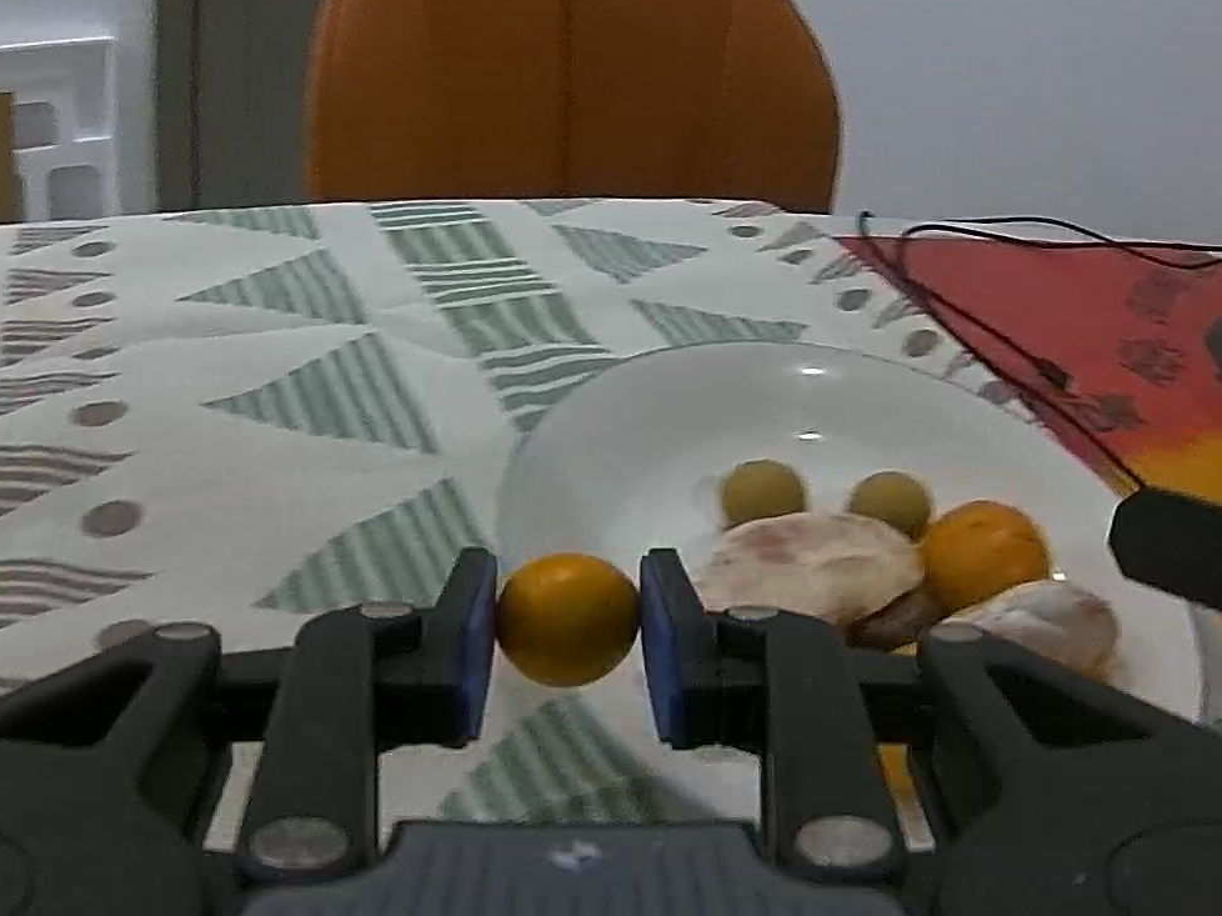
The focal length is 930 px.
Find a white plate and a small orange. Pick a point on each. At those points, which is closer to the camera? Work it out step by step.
White plate: at (620, 472), depth ≈ 27.3 cm
Small orange: at (565, 607), depth ≈ 12.7 cm
Depths: 12.7 < 27.3
Closer: small orange
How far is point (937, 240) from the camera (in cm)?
56.4
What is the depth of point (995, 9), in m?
0.931
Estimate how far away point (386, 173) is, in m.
0.614
